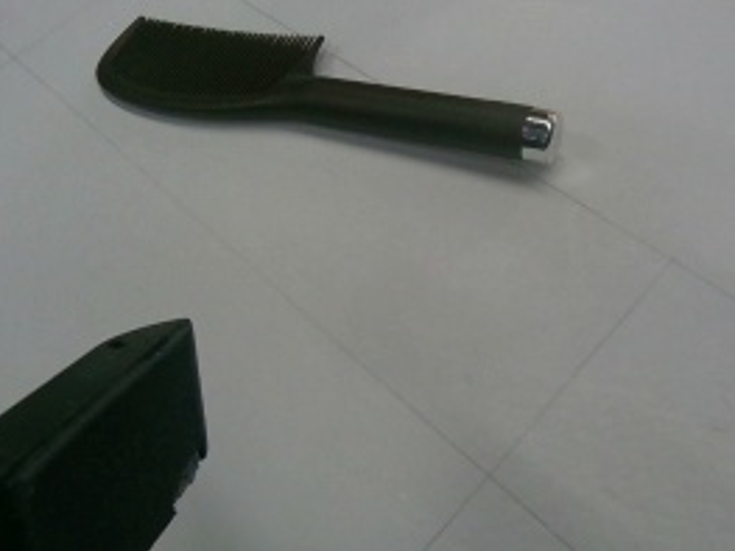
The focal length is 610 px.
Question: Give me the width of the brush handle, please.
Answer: About 1.7 centimeters across.

